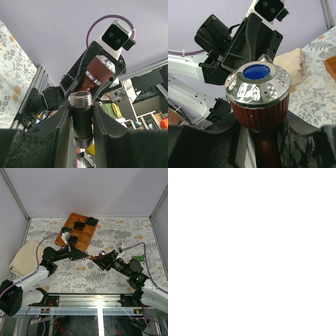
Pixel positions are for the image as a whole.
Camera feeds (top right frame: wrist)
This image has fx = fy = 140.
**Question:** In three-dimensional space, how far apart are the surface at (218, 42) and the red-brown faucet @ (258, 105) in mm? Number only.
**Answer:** 250

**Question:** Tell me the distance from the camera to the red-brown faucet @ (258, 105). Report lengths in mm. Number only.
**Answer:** 64

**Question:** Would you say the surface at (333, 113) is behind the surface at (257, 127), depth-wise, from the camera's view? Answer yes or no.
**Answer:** yes

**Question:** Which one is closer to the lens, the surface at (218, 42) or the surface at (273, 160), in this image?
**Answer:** surface at (273, 160)

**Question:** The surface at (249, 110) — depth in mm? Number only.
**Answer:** 67

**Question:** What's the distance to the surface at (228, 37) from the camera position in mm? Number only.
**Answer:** 287

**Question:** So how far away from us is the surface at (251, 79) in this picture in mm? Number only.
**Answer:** 70

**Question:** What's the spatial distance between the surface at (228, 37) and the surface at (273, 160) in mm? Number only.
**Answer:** 254

